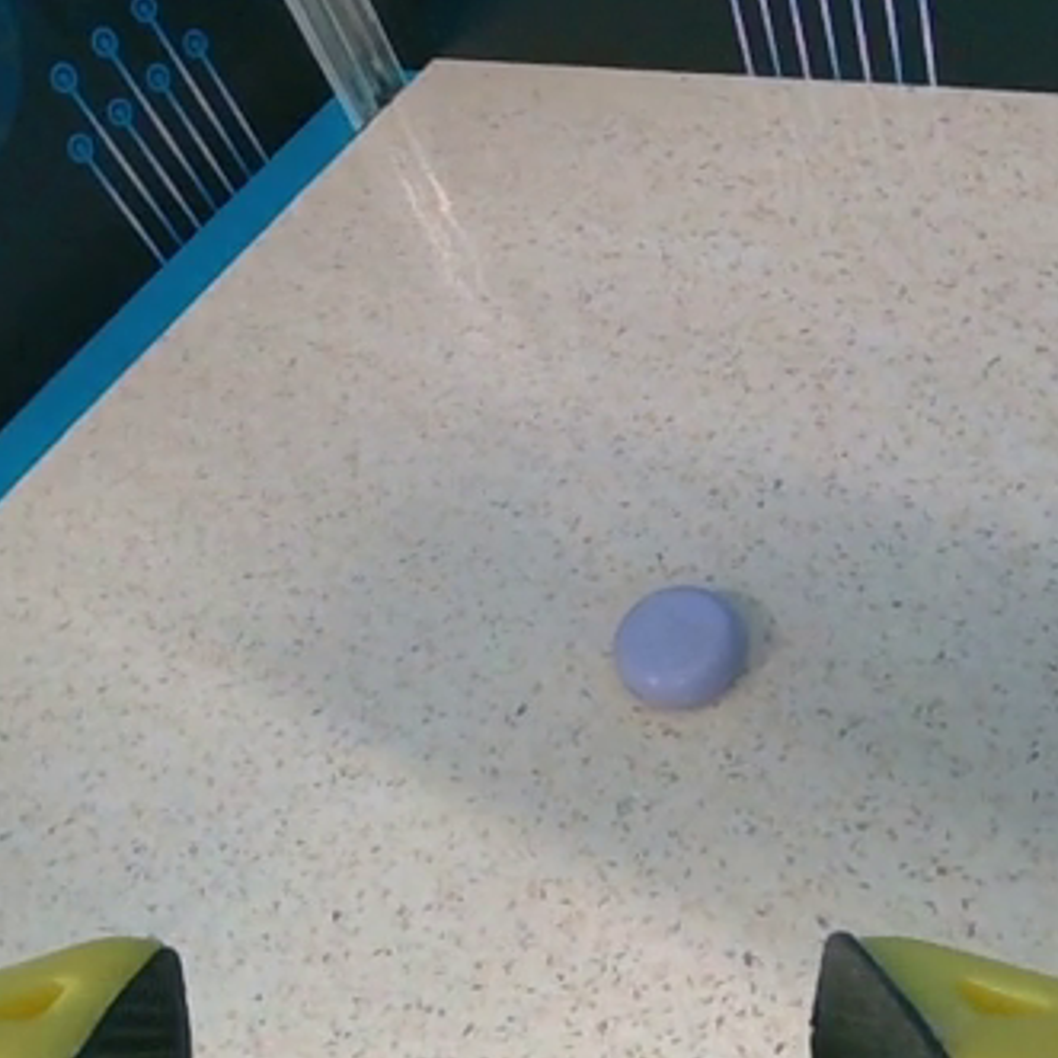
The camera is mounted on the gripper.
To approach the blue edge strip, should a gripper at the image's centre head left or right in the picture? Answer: left
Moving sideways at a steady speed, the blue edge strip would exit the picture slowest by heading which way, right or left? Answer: right
